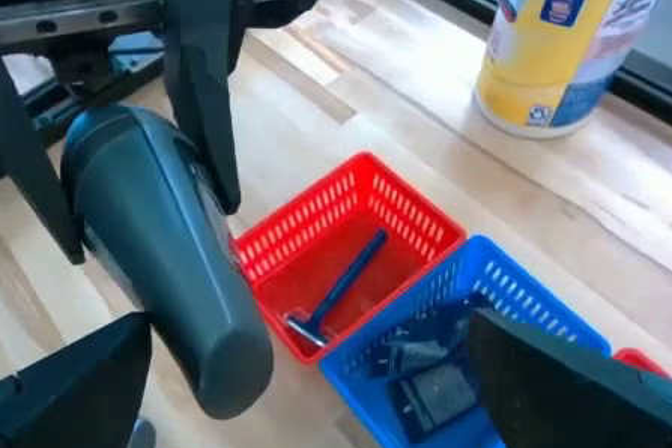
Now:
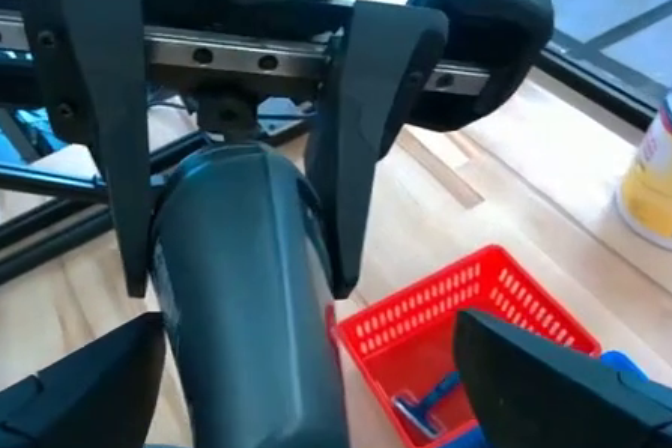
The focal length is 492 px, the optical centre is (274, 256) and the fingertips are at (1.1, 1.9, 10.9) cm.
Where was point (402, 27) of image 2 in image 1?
out of view
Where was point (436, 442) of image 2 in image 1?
[325, 349]
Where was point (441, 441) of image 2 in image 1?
[330, 346]
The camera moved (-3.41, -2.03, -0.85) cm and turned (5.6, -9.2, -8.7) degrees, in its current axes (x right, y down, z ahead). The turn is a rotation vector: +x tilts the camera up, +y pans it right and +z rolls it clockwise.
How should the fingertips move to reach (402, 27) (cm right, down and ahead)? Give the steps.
In image 1: out of view, so can't triangulate
Estimated depth ≈ 13.1 cm
Right of the camera = (x - centre x) * depth / focal length = (402 - 274) * 13.1 / 492 = 3.4 cm
Down from the camera = (y - centre y) * depth / focal length = (27 - 256) * 13.1 / 492 = -6.1 cm
Offset = (right, down, depth) - fingertips = (3.4, -6.1, 13.1) - (1.1, 1.9, 10.9) = (2.3, -8.0, 2.2) cm
Between the fingers? no
